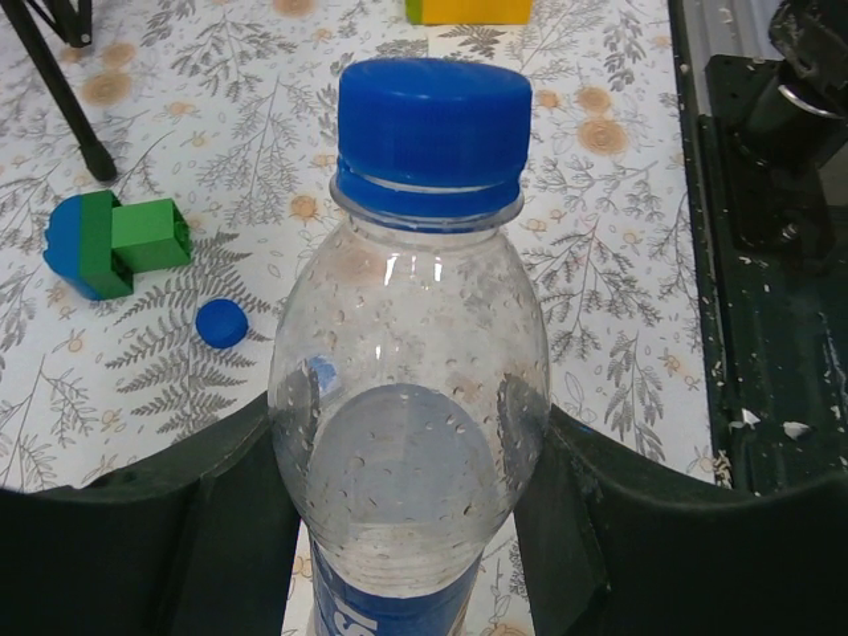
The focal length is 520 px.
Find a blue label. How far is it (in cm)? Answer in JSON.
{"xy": [346, 610], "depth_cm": 12.6}
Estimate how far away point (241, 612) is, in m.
0.086
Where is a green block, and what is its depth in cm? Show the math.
Location: (151, 239)
Endpoints: (144, 203), (155, 269)
Apparent size = sqrt((155 - 144)**2 + (269 - 203)**2) = 67 px
True size ~ 4.3 cm
Distance from the camera = focal length * true size / apparent size = 520 * 4.3 / 67 = 33.4 cm
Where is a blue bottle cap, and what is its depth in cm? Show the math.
Location: (221, 321)
Endpoints: (204, 306), (239, 341)
Apparent size = sqrt((239 - 204)**2 + (341 - 306)**2) = 49 px
True size ~ 3.2 cm
Distance from the camera = focal length * true size / apparent size = 520 * 3.2 / 49 = 34.0 cm
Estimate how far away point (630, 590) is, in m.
0.062
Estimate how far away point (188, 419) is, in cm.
30.8
